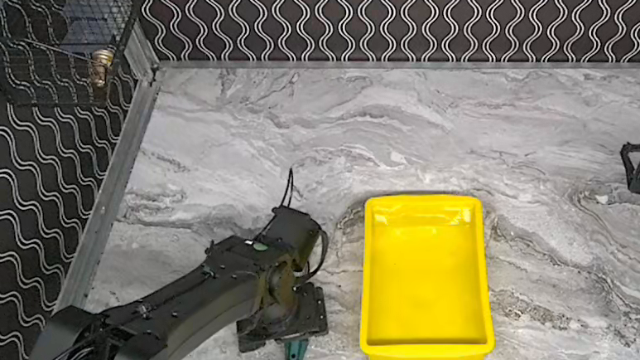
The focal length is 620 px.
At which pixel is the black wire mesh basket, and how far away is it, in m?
(65, 11), 0.925 m
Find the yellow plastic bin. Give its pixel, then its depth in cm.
(427, 289), 92.7 cm
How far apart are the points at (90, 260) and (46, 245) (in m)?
0.092
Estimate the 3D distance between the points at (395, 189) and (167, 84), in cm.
50.9
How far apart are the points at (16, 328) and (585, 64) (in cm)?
108.5
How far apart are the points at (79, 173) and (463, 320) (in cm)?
67.7
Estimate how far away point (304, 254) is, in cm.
76.7
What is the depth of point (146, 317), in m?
0.496
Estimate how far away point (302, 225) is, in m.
0.757
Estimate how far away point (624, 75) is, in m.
1.224
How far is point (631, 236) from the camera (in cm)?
99.3
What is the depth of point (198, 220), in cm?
101.3
